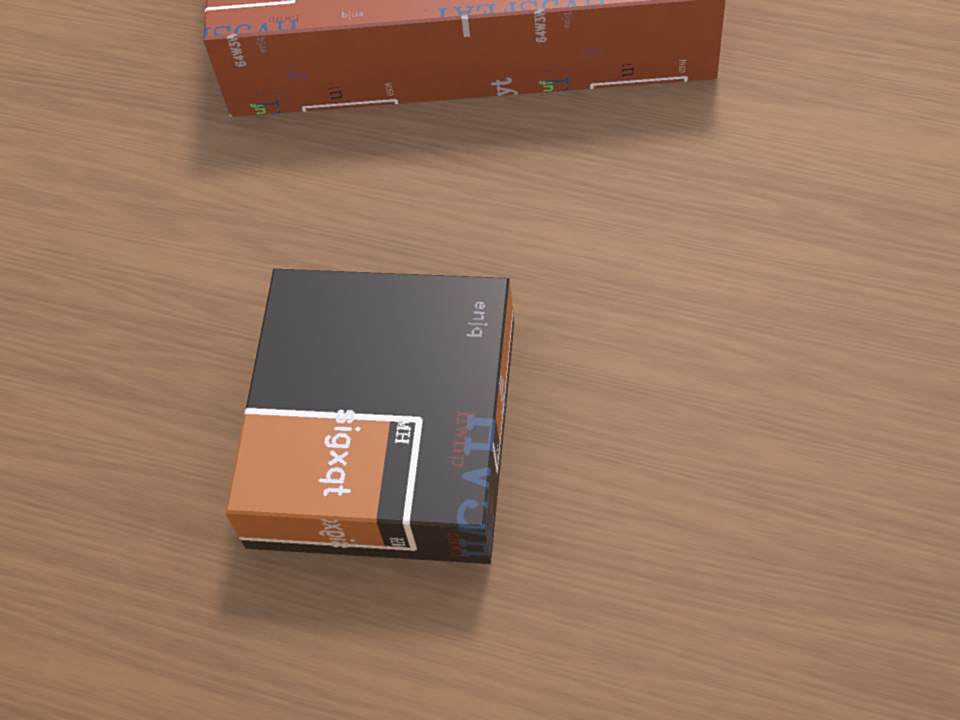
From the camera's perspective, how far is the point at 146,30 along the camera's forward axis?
0.52 meters

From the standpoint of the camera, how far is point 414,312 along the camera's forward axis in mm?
421

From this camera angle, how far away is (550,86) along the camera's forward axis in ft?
1.61

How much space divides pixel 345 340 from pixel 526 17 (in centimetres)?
12.5

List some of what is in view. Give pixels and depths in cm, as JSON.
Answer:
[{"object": "box", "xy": [375, 416], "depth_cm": 40.5}]

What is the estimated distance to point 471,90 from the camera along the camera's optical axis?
49.0 centimetres

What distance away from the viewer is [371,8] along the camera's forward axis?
464 millimetres

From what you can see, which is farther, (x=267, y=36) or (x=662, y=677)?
(x=267, y=36)

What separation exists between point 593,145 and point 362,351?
120mm

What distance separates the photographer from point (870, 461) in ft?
1.37

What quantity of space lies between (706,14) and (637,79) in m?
0.04

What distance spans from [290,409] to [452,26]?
141 millimetres

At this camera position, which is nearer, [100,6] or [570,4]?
[570,4]

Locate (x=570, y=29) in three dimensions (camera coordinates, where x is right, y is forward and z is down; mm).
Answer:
(30, 466, -108)

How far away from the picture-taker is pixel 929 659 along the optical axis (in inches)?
15.24

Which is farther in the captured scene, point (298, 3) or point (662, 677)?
point (298, 3)

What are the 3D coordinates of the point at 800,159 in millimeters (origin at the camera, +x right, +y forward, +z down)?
(106, 472, -66)

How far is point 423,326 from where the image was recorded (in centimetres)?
41.8
